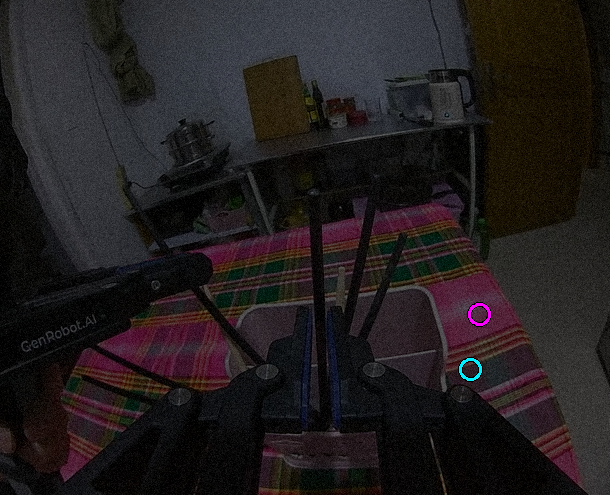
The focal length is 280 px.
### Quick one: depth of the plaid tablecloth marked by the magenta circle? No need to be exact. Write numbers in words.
twelve inches

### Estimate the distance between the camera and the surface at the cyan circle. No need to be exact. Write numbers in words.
ten inches

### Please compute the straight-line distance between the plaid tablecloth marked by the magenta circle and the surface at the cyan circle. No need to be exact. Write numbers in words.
three inches

